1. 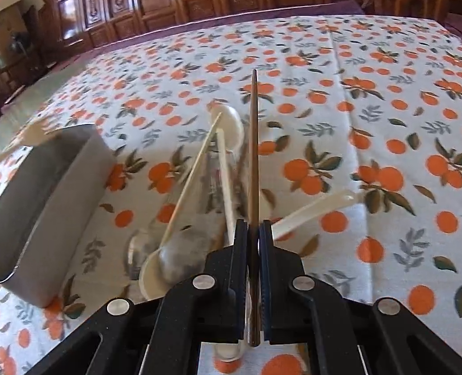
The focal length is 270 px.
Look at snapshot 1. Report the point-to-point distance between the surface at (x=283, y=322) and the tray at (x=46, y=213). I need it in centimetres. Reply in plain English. Straight-line distance, the surface at (x=283, y=322) to the tray at (x=46, y=213): 22.5 cm.
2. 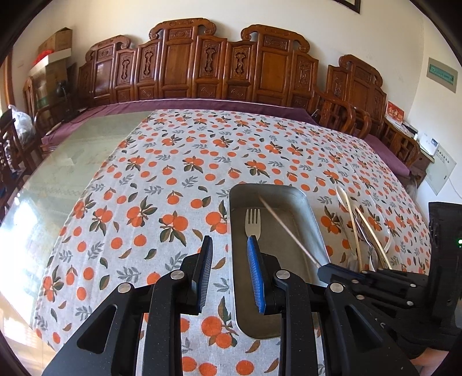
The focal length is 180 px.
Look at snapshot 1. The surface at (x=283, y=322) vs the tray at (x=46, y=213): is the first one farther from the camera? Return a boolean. false
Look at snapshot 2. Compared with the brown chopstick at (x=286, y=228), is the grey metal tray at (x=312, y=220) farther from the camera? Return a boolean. false
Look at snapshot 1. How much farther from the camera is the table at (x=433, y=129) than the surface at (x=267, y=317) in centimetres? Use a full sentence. With the surface at (x=267, y=317) set to zero depth, the table at (x=433, y=129) sits at 15.7 cm.
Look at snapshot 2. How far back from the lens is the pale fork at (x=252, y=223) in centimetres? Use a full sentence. The pale fork at (x=252, y=223) is at a depth of 26.8 cm.
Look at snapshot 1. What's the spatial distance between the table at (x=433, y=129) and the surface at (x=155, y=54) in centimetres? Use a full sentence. The straight-line distance between the table at (x=433, y=129) and the surface at (x=155, y=54) is 58.8 cm.
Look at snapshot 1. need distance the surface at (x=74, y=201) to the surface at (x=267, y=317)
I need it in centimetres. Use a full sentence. The surface at (x=74, y=201) and the surface at (x=267, y=317) sit about 23.7 cm from each other.
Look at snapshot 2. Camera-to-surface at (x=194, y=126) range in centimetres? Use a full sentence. The camera sees the surface at (x=194, y=126) at a depth of 52.2 cm.
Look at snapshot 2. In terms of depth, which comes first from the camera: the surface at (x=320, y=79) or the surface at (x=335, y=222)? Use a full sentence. Comparing the surface at (x=320, y=79) with the surface at (x=335, y=222), the nearer to the camera is the surface at (x=335, y=222).
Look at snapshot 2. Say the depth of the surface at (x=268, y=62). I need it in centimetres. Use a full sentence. The estimated depth of the surface at (x=268, y=62) from the camera is 99.9 cm.
